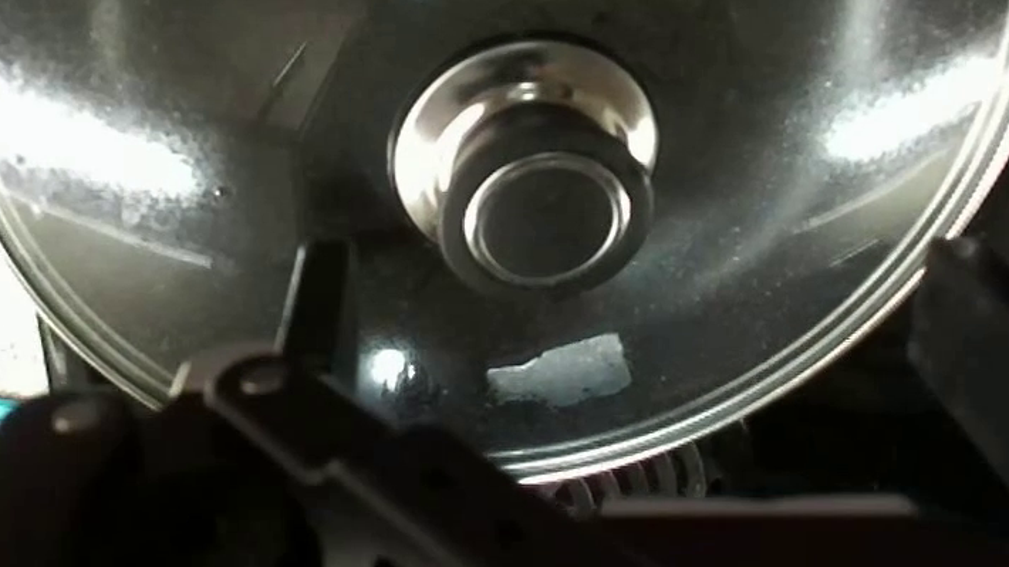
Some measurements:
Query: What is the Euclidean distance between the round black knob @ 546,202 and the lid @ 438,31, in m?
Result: 0.047 m
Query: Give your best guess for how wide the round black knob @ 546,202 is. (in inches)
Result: 1.7 in
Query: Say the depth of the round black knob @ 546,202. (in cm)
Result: 21.2 cm
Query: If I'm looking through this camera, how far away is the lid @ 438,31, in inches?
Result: 9.1 in
